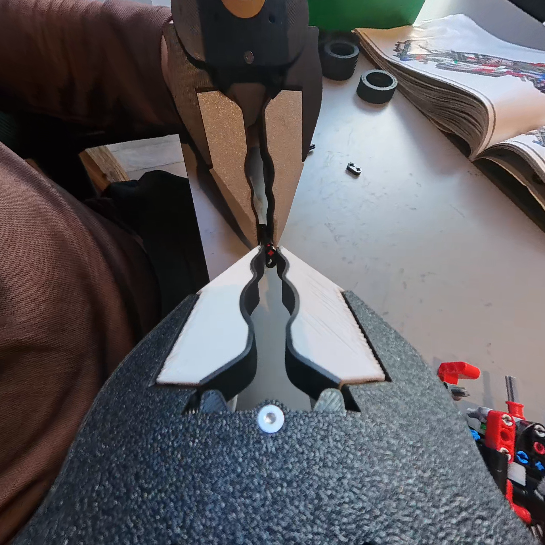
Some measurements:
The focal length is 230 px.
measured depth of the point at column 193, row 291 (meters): 0.271
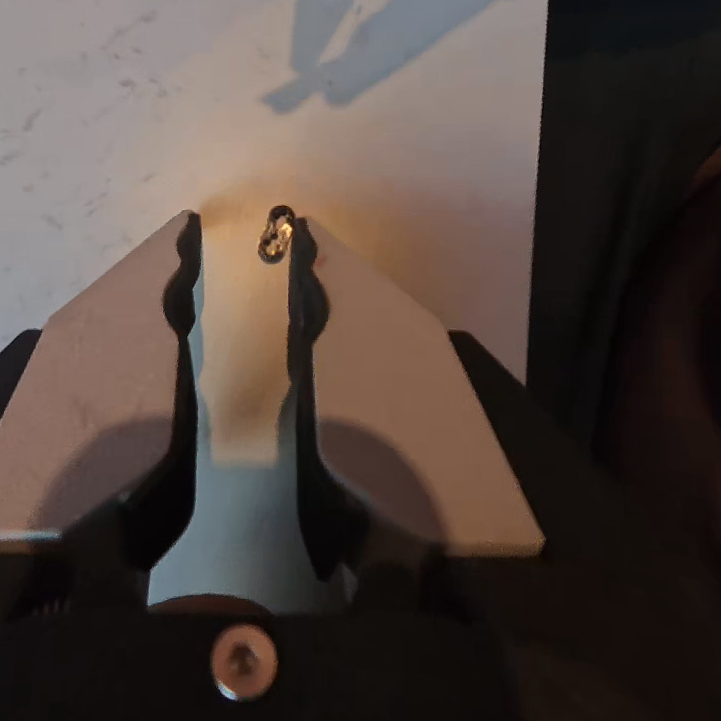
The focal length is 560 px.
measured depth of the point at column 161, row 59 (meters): 0.142
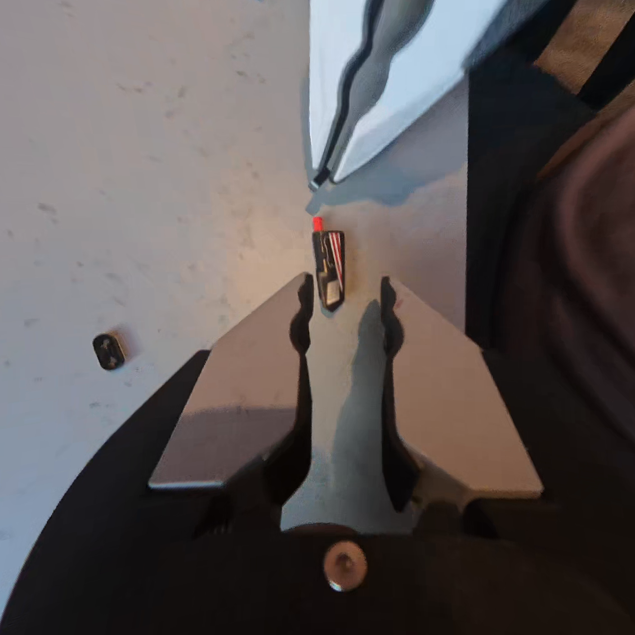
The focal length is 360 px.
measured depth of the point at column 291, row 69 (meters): 0.182
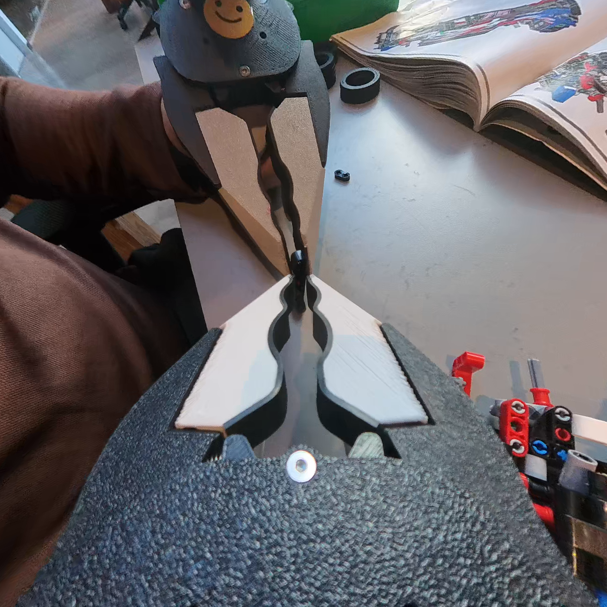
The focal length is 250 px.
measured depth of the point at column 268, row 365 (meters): 0.079
